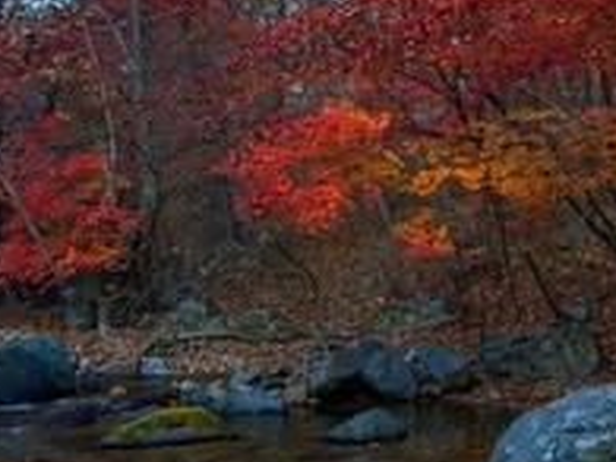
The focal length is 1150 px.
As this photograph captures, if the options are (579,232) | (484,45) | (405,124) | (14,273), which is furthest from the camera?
(14,273)

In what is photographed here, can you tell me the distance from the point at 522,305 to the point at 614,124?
14.0ft

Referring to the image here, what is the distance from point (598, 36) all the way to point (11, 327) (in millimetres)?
15274

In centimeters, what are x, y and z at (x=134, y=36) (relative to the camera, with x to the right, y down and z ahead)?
(-266, -303, 1825)

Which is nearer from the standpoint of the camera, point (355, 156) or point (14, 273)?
point (355, 156)

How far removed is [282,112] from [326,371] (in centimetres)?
647

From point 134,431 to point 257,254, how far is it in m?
11.9

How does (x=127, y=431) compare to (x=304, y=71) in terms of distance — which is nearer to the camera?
(x=127, y=431)

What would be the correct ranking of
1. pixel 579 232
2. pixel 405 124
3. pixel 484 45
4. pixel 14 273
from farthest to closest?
pixel 14 273
pixel 579 232
pixel 405 124
pixel 484 45

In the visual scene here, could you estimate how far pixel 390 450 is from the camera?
9744 mm

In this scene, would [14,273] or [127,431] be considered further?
[14,273]

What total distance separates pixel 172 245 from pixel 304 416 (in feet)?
36.9

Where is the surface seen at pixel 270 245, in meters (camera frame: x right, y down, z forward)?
(-0.68, 0.26, 22.07)

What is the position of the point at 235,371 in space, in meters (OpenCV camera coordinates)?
(-0.86, 1.73, 14.42)

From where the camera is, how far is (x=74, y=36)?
64.7 ft

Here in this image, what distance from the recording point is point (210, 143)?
19475 mm

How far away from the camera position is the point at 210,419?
427 inches

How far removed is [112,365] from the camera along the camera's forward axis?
15.7m

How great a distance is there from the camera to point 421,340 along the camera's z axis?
14527 mm

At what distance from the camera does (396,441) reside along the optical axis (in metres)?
10.1

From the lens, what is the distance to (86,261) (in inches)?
704

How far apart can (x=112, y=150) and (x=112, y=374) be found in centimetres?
480

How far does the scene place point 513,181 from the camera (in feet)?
34.8
